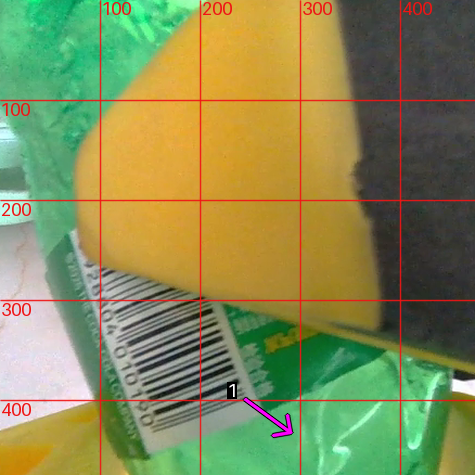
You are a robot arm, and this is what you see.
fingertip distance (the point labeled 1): 0.037 metres
